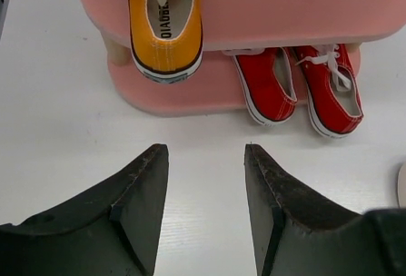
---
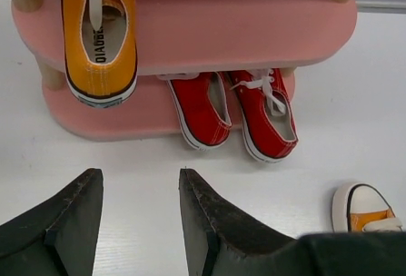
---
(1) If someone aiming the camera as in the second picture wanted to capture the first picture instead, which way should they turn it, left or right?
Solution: Left.
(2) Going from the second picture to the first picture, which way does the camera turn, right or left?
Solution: Left.
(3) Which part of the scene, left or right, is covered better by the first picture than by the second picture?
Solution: Left.
